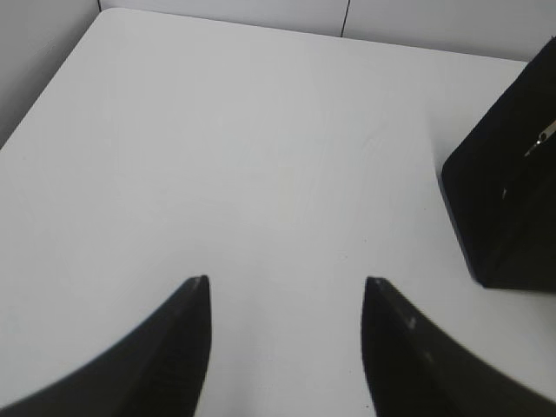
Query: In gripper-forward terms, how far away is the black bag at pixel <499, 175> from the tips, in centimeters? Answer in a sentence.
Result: In the pointing direction, the distance still to close between the jaws and the black bag at pixel <499, 175> is 26.4 cm.
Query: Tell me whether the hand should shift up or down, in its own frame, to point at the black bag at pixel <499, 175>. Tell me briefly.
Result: Shift down.
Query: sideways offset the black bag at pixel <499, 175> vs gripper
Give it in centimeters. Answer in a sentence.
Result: The horizontal offset in the image from the tool tip to the black bag at pixel <499, 175> is 19.3 cm right.
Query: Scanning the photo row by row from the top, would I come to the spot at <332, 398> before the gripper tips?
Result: No.
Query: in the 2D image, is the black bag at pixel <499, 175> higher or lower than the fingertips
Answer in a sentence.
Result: The black bag at pixel <499, 175> is higher in the 2D image.
